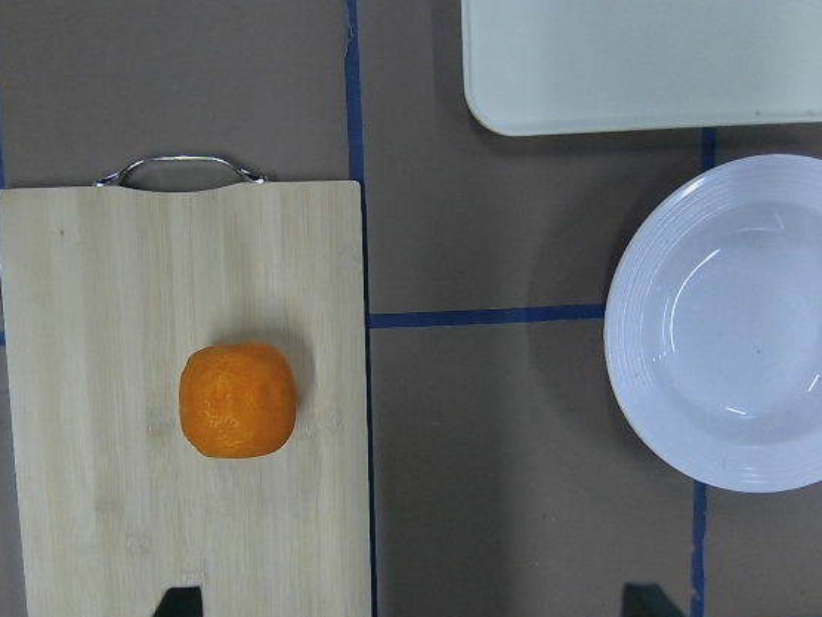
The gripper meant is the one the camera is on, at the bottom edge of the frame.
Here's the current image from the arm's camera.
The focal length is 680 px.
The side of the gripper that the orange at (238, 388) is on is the left.
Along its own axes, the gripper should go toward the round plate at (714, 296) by 238 millimeters to the right and 66 millimeters up.
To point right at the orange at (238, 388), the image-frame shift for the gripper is up.
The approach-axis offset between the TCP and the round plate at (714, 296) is 320 millimeters.
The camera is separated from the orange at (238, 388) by 414 millimeters.
